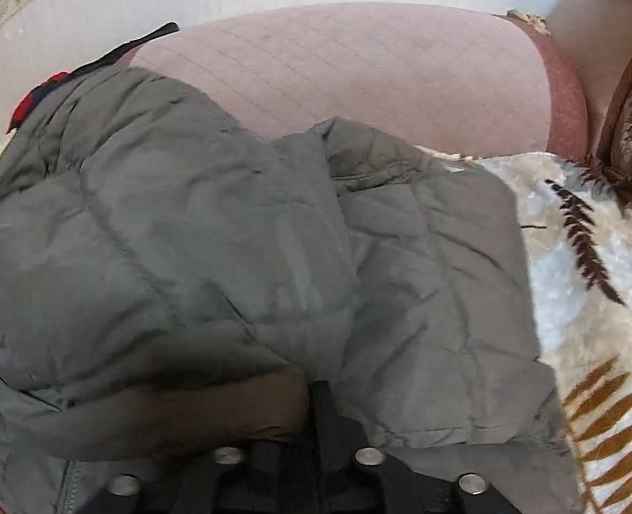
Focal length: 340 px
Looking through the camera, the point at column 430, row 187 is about 8.5 inches away.
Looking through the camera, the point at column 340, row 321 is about 5.3 inches away.
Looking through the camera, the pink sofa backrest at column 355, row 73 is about 15.1 inches away.
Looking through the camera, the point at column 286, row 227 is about 5.5 inches away.
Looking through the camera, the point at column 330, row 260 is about 5.4 inches away.
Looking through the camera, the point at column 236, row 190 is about 5.7 inches away.
